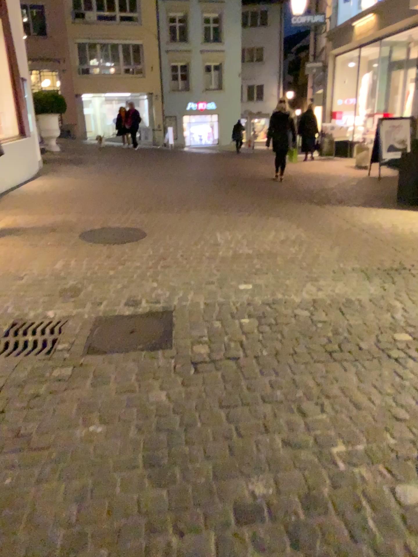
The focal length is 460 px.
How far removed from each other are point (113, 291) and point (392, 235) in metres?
3.04

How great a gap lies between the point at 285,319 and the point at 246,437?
3.92 feet

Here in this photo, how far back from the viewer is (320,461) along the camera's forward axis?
171 cm

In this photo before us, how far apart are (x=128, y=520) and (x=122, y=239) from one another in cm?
361

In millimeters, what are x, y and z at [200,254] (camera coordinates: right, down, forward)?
(-75, -171, 4398)

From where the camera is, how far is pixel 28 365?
2521mm

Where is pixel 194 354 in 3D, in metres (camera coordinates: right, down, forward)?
(-0.08, 0.45, 2.53)

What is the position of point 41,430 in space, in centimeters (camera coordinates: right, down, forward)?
(-72, 68, 197)

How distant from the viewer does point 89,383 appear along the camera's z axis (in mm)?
2316

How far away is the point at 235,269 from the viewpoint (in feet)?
12.9

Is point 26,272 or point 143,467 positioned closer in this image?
point 143,467

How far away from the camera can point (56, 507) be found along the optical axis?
157 centimetres

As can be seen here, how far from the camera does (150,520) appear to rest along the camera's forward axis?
151cm

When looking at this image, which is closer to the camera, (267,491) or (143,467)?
(267,491)

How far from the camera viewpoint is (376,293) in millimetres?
3408

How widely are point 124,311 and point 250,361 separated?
1.09m

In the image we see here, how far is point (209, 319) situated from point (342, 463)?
1.41 meters

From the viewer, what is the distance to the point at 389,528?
4.76 feet

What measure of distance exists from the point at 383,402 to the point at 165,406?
972 mm

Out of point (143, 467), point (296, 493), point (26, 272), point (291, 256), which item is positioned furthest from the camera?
point (291, 256)

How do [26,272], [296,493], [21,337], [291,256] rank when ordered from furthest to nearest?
[291,256] > [26,272] > [21,337] > [296,493]

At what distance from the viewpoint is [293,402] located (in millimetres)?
2051

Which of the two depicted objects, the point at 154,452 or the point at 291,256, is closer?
the point at 154,452
